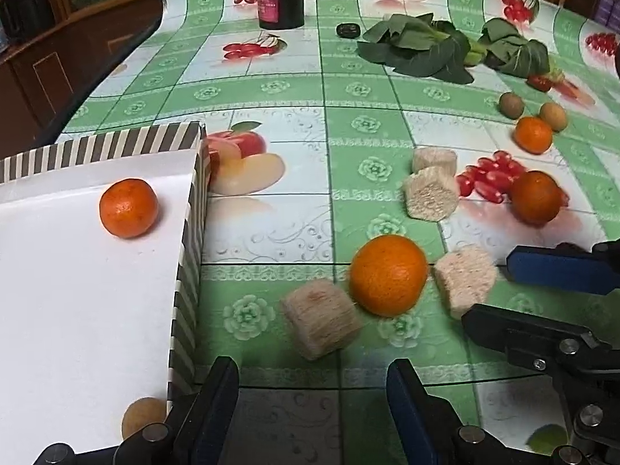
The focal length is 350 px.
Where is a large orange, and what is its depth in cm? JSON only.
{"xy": [389, 270], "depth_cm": 13.2}
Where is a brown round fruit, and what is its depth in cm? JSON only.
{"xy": [535, 195], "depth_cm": 16.3}
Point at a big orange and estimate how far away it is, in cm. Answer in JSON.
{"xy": [532, 131], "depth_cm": 20.3}
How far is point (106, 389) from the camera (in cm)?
13.0
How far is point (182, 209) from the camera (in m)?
0.182
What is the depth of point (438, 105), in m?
0.245
